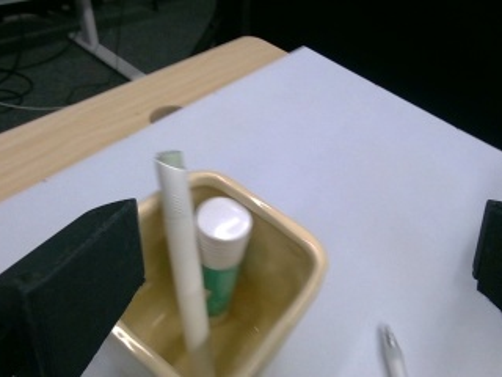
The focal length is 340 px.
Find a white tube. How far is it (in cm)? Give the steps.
Location: (173, 173)
Endpoints: (172, 266), (200, 262)
Size in pixels = sqrt((200 - 172)^2 + (266 - 262)^2) = 28 px
Actual size: about 1.2 cm
Depth = focal length * actual size / size in pixels = 340 * 1.2 / 28 = 14.6 cm
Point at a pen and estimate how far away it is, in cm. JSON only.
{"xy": [394, 360], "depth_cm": 22.9}
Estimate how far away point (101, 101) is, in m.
0.381
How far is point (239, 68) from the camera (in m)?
0.480
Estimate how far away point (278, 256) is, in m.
0.171
